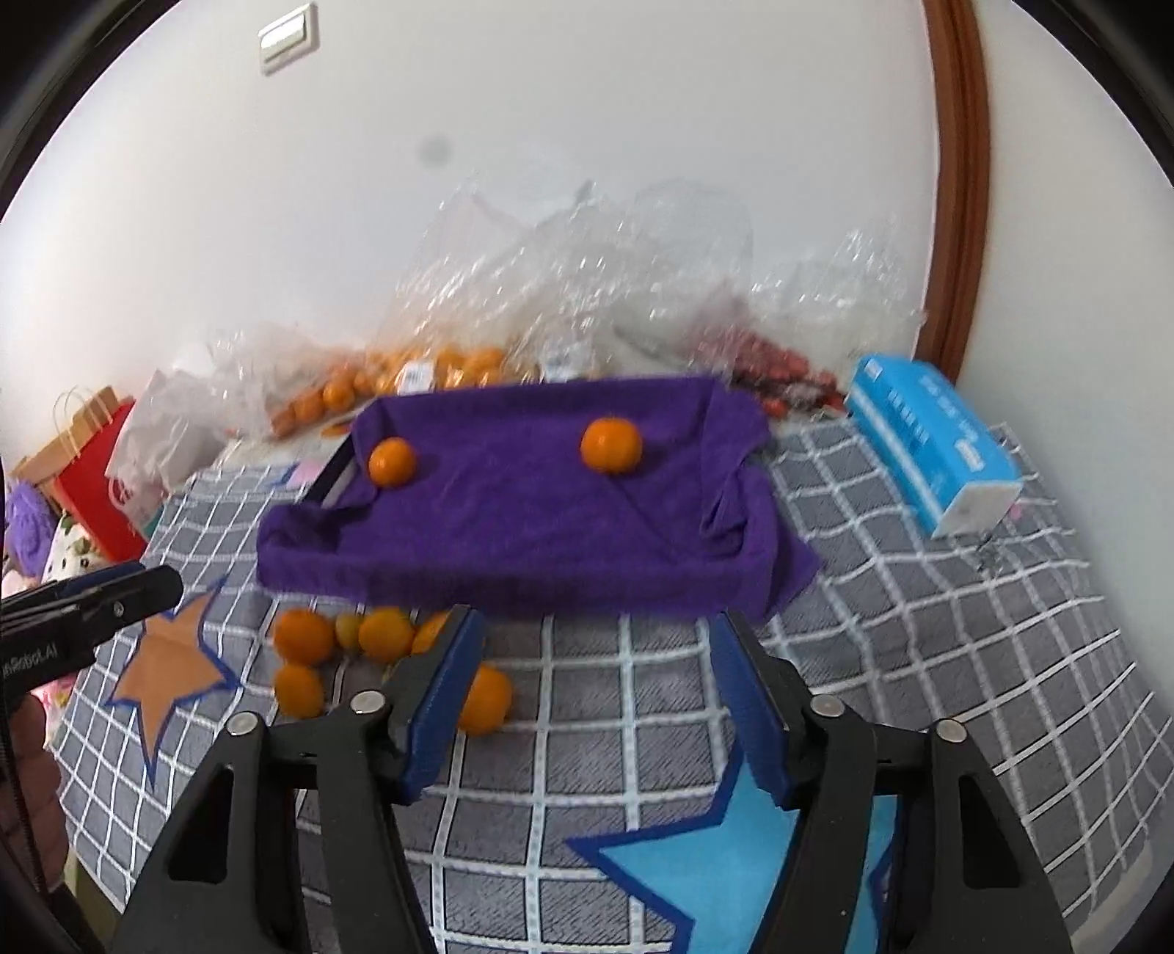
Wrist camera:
### Which sideways nudge to the blue tissue pack is the risky one with the tangerine located at (x=609, y=445) nearby, left or right from the camera's view?
Left

### Someone named the side of the blue tissue pack that the tangerine located at (x=609, y=445) is on and got it wrong. Which side did they name, left or right?
Right

